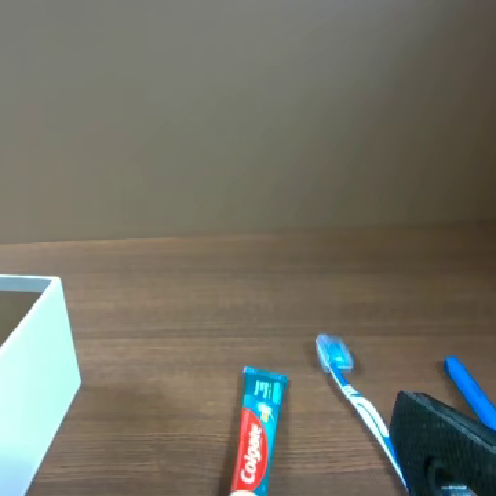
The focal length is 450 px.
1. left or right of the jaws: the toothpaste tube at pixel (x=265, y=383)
From what I can see, right.
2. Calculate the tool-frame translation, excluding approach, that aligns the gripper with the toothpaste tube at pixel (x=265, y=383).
The gripper should go 5.8 cm right and 17.0 cm down.
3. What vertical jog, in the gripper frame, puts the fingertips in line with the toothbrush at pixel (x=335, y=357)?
The TCP, moving up or down in the gripper frame to center on the toothbrush at pixel (x=335, y=357), needs to go 16.8 cm down.
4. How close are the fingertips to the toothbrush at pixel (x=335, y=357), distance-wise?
Around 30.9 cm to the toothbrush at pixel (x=335, y=357).
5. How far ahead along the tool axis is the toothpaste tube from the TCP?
The toothpaste tube: 20.1 cm.
